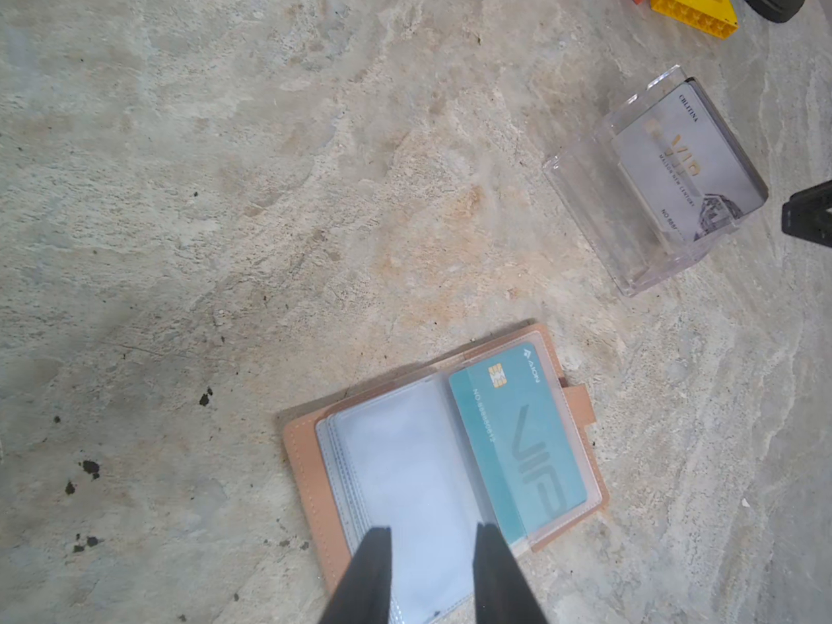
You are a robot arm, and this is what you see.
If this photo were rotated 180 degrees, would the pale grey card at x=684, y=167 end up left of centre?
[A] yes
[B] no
A
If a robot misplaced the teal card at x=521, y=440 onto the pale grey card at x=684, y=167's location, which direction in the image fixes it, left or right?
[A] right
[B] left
B
